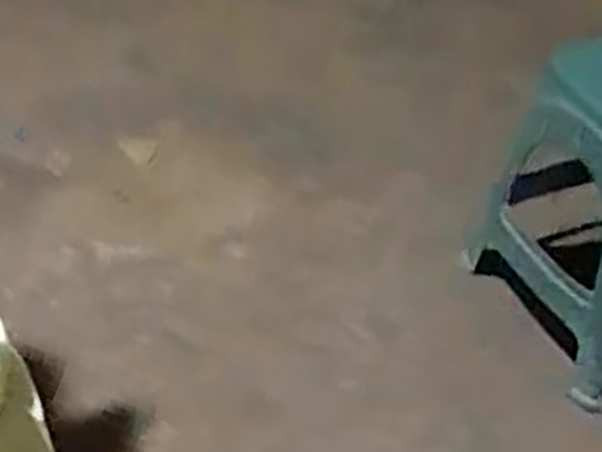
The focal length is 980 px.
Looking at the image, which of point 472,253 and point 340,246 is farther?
point 340,246

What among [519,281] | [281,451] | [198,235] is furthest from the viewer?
[198,235]

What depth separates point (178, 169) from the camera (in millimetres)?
1525

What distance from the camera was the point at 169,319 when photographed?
1.261 m

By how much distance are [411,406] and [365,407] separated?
5.7 cm

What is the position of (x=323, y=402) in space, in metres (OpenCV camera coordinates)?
(0.027, 0.214, 1.177)

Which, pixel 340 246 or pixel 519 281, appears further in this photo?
pixel 340 246

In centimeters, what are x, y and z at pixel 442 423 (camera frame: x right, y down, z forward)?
(16.3, 22.8, 111.7)

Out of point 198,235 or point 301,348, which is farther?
point 198,235

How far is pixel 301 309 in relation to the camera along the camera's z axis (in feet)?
4.104

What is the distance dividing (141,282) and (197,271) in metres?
0.078

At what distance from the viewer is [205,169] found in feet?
4.942

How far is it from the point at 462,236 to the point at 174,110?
71.1 centimetres

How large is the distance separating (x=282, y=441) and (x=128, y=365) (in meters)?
0.224

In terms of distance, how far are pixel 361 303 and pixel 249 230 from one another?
216mm

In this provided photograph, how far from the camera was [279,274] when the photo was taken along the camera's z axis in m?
1.346

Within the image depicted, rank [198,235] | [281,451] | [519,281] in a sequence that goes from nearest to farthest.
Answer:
[281,451], [519,281], [198,235]

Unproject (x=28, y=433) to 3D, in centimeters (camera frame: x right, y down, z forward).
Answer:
(-10.8, 8.2, 38.2)

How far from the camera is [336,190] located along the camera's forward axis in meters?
1.631

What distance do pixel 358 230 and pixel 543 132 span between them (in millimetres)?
446

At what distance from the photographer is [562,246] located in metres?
1.383

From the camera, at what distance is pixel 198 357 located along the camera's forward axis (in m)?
1.234

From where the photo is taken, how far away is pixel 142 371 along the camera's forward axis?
3.986 feet
